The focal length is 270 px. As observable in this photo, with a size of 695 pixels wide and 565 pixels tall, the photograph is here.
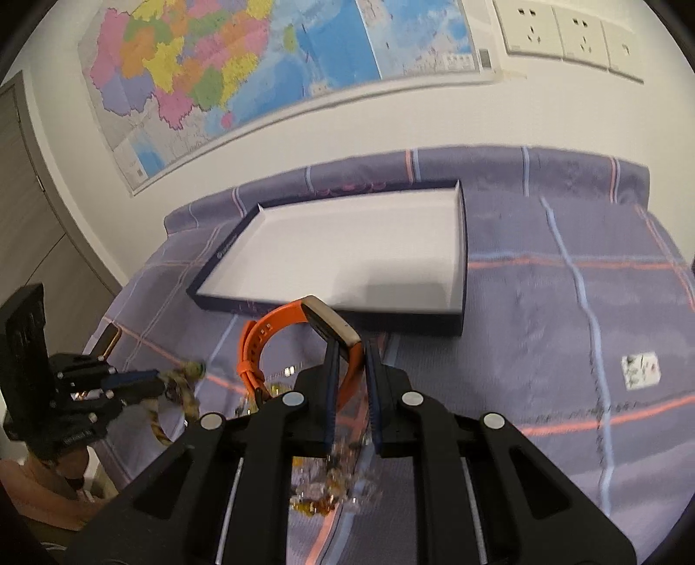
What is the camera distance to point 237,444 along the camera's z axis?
6.3 centimetres

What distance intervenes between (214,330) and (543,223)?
37.5cm

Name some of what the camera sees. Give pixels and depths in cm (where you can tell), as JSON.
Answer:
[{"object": "white label", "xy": [641, 370]}, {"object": "orange wristband watch", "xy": [265, 339], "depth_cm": 14.7}]

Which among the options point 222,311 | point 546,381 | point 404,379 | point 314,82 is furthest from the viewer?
point 314,82

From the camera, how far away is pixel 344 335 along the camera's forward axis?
12.4 cm

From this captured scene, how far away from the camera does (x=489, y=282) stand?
0.671 feet

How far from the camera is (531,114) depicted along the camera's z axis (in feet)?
0.819

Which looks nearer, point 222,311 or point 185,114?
point 222,311

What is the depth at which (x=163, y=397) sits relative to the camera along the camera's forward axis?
0.692 feet

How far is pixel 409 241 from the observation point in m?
0.268

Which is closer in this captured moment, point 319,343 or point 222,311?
point 319,343

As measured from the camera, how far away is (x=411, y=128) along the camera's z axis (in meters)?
0.330

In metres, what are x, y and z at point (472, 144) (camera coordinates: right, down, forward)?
(0.174, -0.192, 0.315)

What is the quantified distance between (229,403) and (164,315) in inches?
8.27

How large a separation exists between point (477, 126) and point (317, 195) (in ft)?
0.814

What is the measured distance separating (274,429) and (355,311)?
0.131 m

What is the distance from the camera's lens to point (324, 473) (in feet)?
0.445

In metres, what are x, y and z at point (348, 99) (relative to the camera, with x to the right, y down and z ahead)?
(-0.003, -0.258, 0.321)
